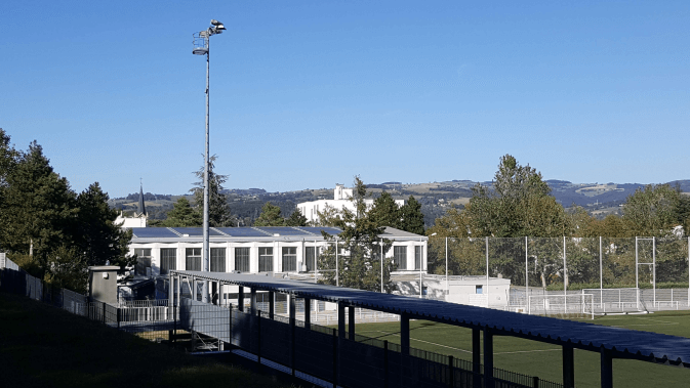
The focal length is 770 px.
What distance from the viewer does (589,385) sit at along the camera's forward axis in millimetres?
23322

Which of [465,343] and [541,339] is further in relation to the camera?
[465,343]

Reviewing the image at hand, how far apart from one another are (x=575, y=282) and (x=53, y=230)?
35.4 meters

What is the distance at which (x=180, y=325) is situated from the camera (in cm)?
2448

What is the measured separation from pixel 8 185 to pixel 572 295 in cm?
3745

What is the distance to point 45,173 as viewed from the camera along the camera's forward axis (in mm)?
49821

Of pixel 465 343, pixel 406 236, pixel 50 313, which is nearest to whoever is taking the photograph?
pixel 50 313

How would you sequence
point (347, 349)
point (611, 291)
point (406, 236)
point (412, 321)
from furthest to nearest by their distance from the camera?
point (406, 236), point (611, 291), point (412, 321), point (347, 349)

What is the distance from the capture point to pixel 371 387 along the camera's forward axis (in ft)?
45.0

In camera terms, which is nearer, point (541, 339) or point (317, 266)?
point (541, 339)

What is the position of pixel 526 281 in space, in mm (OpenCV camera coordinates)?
(12281, 5901, 52076)

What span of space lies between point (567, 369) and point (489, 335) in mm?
1292

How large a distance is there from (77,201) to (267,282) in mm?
35599

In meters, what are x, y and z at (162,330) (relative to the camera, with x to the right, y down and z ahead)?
(-6.36, 4.75, 26.66)

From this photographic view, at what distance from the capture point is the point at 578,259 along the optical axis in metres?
55.0

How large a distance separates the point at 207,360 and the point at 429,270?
42134 mm

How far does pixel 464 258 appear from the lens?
54.8 metres

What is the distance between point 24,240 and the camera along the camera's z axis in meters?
46.6

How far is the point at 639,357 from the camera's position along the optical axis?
382 inches

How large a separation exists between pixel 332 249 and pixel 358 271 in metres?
2.28

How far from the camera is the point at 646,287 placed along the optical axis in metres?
54.4

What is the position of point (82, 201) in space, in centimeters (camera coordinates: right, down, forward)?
(-1874, 51, 5466)

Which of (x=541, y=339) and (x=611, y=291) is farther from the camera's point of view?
(x=611, y=291)
